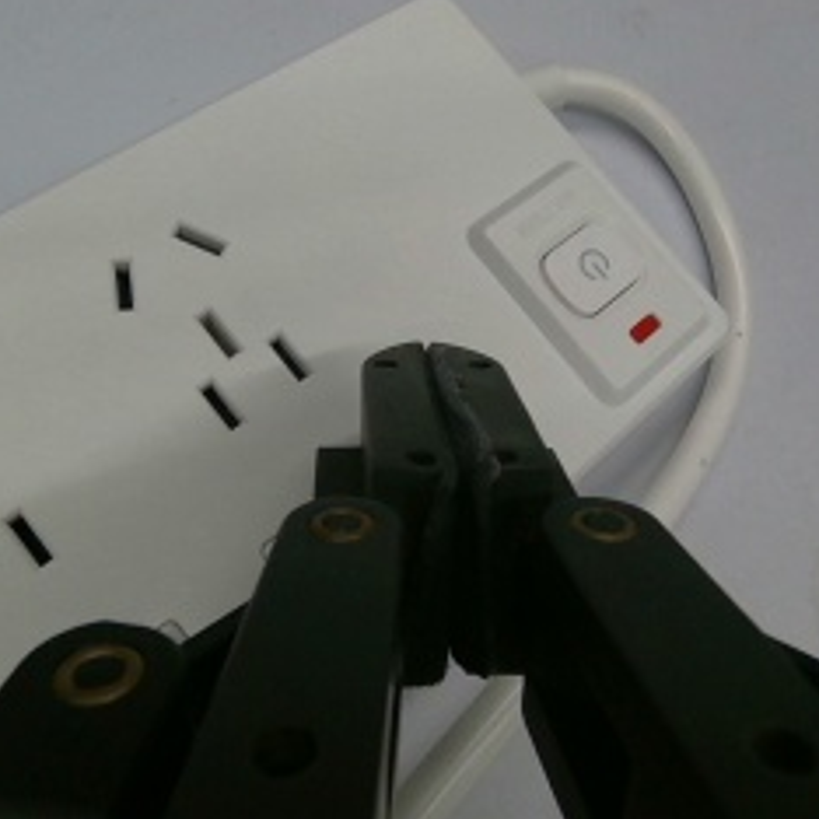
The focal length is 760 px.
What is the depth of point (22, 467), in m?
0.102
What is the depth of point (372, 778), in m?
0.048
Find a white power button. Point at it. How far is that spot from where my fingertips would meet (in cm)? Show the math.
Where the fingertips would meet: pixel (439, 453), depth ~ 11.4 cm
White power button: pixel (593, 264), depth ~ 12.7 cm
Ahead = object depth - fingertip depth = 12.7 - 11.4 = 1.3 cm
Right of the fingertips ~ 2.7 cm
Down from the fingertips ~ -3.1 cm
Straight-line distance = sqrt(ahead**2 + right**2 + down**2) = sqrt(1.3**2 + 2.7**2 + (-3.1)**2) = 4.3 cm
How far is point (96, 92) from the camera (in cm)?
14.7
